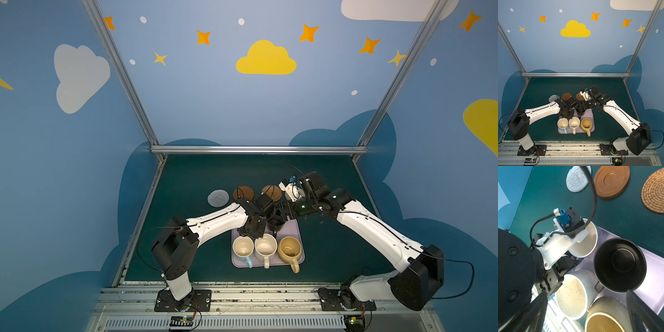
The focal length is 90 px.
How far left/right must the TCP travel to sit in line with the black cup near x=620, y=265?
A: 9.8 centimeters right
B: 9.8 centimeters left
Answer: A: 9.8 centimeters right
